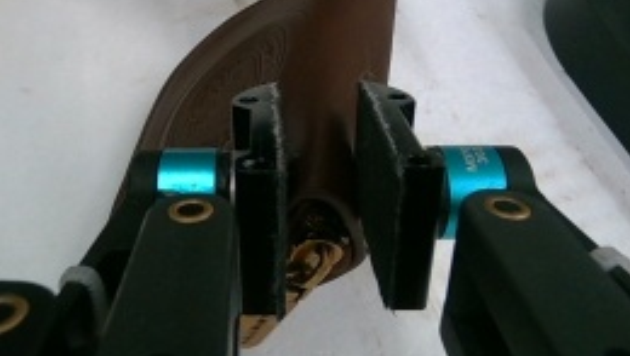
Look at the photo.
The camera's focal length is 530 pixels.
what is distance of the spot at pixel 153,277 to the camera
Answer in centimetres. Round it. 6
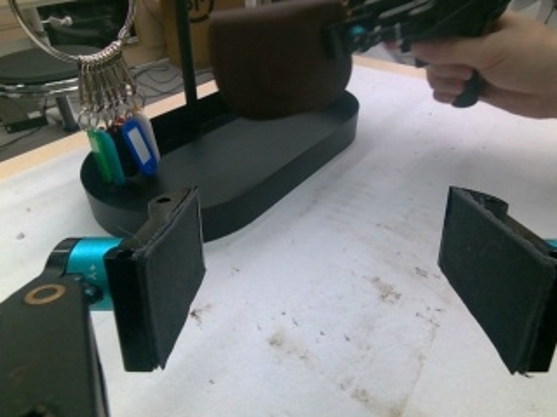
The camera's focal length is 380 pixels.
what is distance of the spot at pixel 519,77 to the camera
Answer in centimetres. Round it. 29
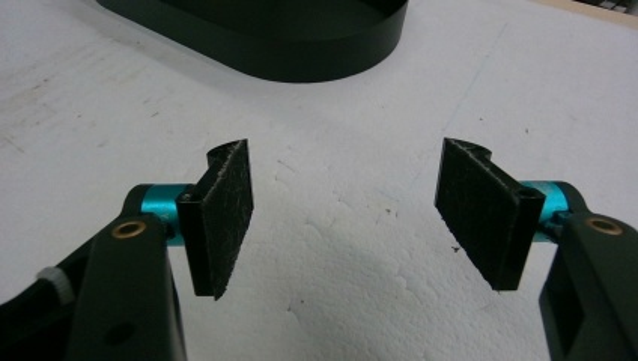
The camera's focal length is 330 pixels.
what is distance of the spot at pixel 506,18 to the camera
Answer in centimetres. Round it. 26
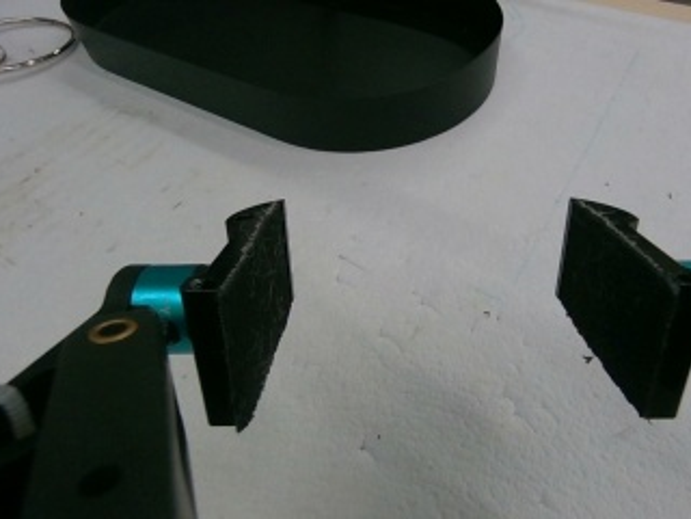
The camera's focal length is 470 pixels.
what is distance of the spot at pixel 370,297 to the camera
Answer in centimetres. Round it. 17
